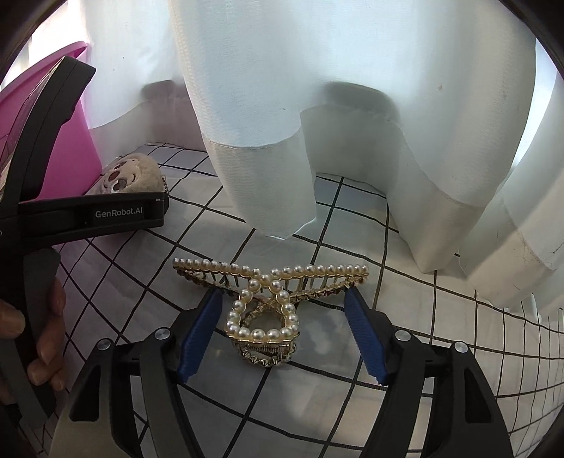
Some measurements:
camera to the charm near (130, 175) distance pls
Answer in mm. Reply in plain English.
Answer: The z-distance from the camera to the charm near (130, 175) is 136 mm.
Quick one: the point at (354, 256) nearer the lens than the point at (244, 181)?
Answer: No.
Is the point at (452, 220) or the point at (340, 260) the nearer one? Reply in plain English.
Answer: Checking the point at (452, 220) against the point at (340, 260), the one with less depth is the point at (452, 220).
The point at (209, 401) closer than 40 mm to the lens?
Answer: No.
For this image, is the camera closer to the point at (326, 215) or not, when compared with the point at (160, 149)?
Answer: Yes.
